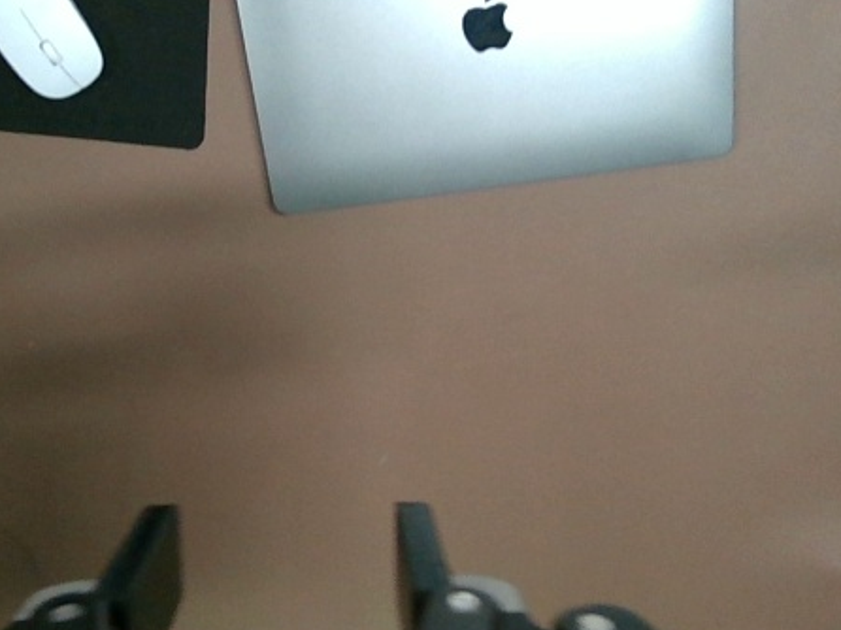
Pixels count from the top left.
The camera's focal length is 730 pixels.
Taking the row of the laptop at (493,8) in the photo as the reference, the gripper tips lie below it.
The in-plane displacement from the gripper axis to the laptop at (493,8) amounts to 4 in right and 8 in up.
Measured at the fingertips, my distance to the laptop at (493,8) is 15 in.
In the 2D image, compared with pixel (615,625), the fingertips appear higher.
